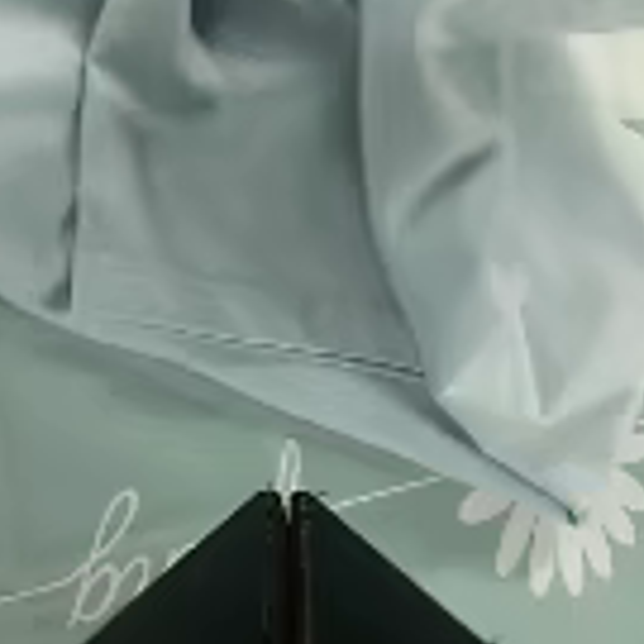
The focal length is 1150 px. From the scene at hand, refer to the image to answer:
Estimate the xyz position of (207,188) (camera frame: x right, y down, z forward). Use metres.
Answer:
(-0.039, -0.045, 0.389)

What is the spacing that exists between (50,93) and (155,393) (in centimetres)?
10.0

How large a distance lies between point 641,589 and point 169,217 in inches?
10.44

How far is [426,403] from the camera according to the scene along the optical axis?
0.434m

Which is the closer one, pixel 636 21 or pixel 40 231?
pixel 40 231

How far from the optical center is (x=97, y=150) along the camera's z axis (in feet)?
1.204

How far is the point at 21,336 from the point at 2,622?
85 millimetres

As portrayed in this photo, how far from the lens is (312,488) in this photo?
0.398 m

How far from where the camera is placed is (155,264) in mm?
374

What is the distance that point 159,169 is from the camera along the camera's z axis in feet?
1.243

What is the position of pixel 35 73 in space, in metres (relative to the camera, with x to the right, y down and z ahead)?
(-0.089, -0.077, 0.358)

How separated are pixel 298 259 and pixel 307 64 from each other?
7.3 centimetres

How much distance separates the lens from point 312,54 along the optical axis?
0.422 meters

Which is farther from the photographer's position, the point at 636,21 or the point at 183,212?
the point at 636,21

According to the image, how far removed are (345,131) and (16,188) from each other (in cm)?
13.2

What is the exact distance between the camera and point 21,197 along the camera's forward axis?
35.0 cm

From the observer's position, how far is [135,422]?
363 mm

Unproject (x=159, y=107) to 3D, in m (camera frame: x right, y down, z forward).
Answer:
(-0.054, -0.071, 0.382)

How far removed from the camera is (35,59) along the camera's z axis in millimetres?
358

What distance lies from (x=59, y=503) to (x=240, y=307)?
9.2 centimetres
